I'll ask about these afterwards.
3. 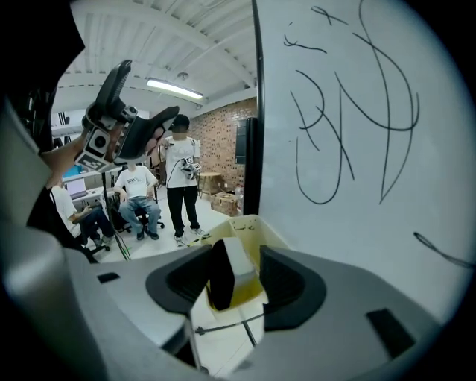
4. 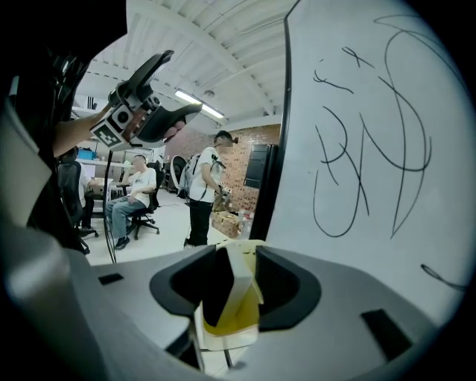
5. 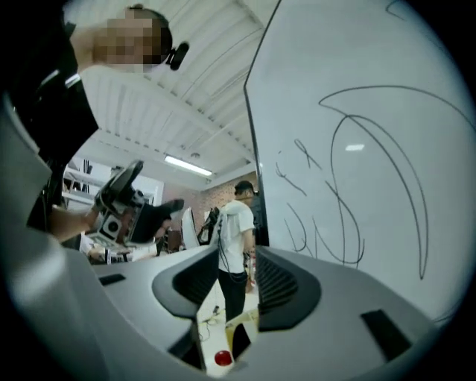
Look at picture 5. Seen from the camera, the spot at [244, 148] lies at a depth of 2.54 m.
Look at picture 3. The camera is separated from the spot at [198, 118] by 3.05 m.
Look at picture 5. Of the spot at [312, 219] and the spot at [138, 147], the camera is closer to the spot at [312, 219].
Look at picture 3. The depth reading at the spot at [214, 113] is 2.67 m.
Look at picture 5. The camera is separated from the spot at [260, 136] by 0.24 m.
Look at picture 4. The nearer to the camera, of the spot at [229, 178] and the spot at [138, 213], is the spot at [138, 213].
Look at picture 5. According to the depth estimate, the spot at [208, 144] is 2.38 m from the camera.
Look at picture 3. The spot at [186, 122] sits 1.05 m from the camera.
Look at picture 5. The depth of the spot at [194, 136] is 2.12 m.
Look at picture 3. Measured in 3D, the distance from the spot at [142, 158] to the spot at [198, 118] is 3.78 m.
